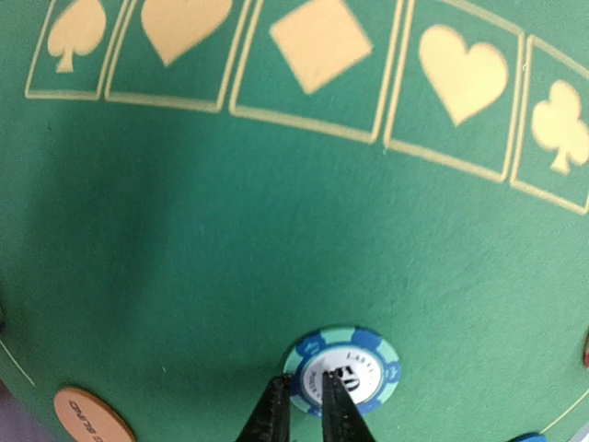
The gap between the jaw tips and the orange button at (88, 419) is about 11.1 centimeters.
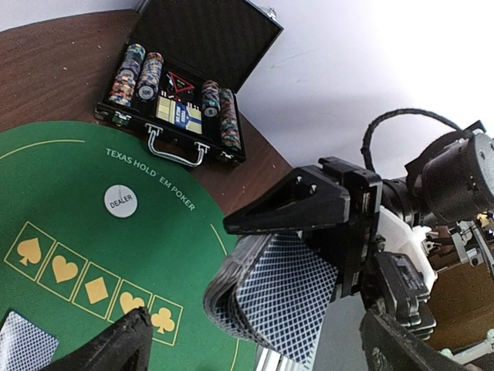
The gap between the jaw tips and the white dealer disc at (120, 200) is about 29.1 centimeters.
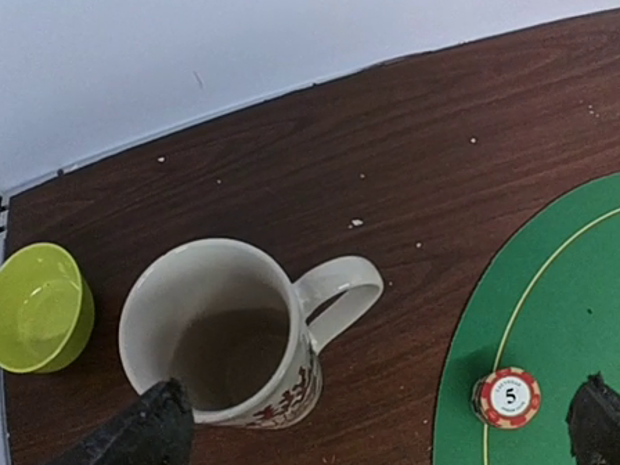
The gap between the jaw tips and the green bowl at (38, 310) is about 39.0 centimeters.
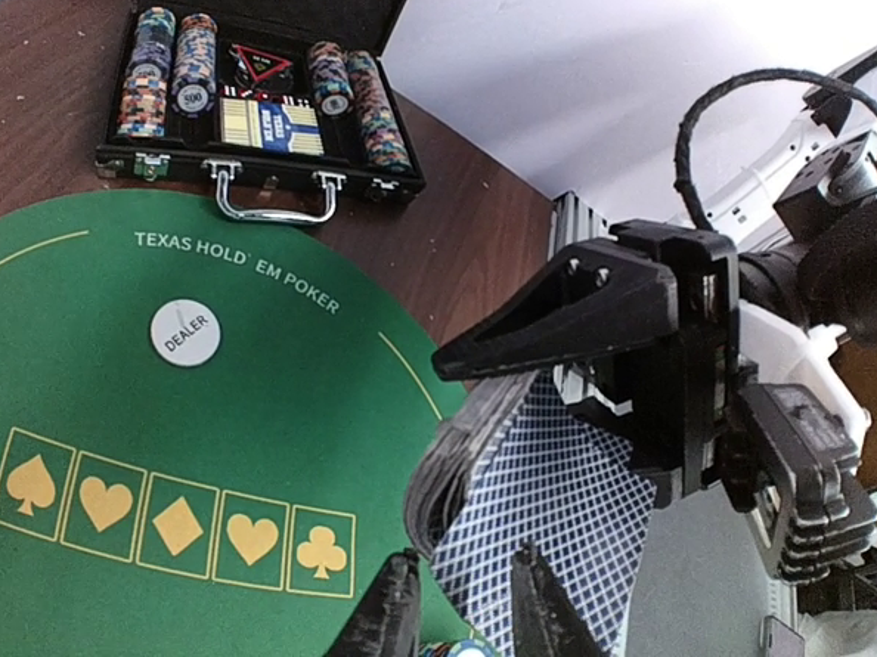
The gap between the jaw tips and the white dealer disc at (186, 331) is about 27.1 centimeters.
